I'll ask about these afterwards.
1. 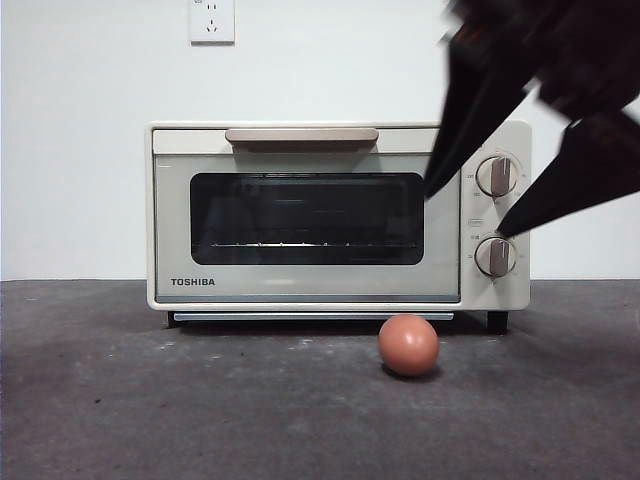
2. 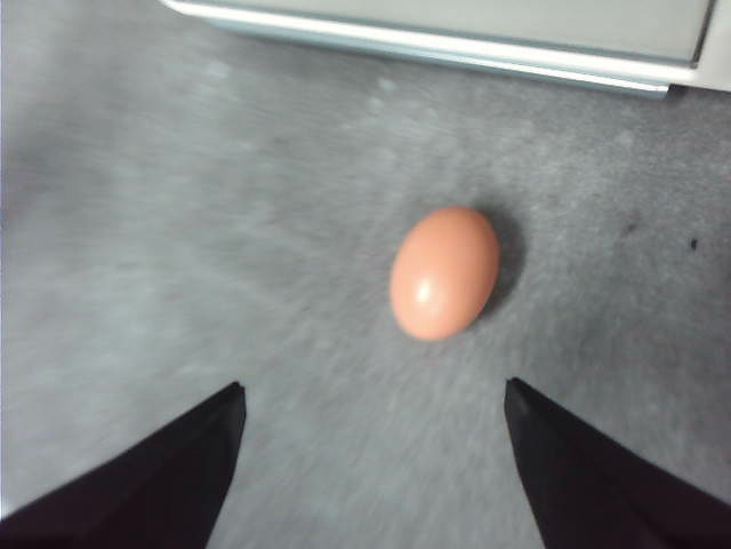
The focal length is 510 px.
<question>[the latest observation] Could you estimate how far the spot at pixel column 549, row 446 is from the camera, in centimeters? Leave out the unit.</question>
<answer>9.6</answer>
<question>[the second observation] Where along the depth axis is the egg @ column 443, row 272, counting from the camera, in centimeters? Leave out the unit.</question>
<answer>20.8</answer>
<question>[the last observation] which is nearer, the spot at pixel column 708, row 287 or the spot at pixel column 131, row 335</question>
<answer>spot at pixel column 708, row 287</answer>
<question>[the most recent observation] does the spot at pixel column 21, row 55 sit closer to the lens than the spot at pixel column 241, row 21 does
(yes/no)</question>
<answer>No</answer>
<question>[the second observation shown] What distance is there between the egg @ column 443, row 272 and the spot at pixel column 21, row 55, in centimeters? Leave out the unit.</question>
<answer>42.4</answer>
